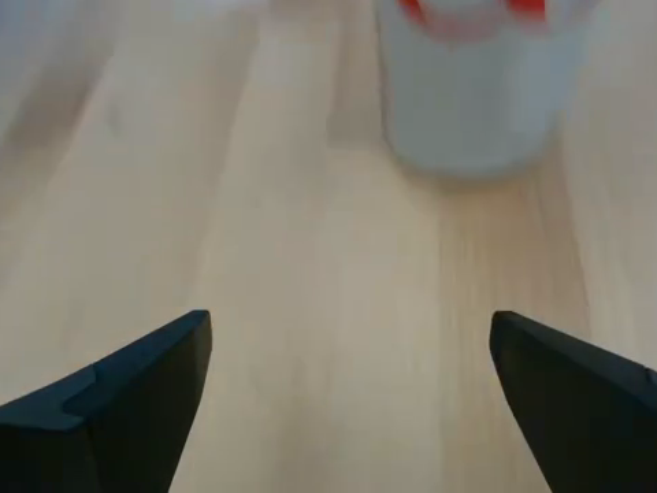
Operator: Guess how far the spot at (125, 166) is from the lens. Answer in millimeters. Reply in plain English.
Robot: Maybe 210 mm.
Operator: Tell me: the spot at (487, 374) or the spot at (455, 197), which is nearer the camera? Reply in plain English.
Robot: Looks like the spot at (487, 374).
Operator: Quick one: depth of the spot at (407, 354) in millimeters? Reply in plain English.
Robot: I'd say 147 mm.
Operator: How far is the spot at (539, 351) from me, looking through this camera in millimeters? Reply in plain English.
Robot: Approximately 88 mm.
